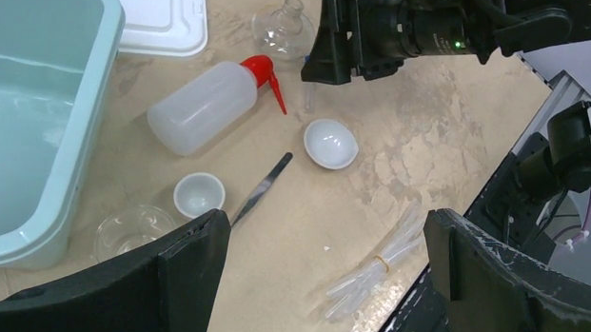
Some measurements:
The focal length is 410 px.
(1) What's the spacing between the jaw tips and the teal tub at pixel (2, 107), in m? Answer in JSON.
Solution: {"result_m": 0.393}
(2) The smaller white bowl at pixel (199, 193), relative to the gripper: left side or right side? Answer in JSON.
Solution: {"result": "left"}
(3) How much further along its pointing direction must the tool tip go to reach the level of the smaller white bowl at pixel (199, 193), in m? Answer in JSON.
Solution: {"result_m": 0.147}
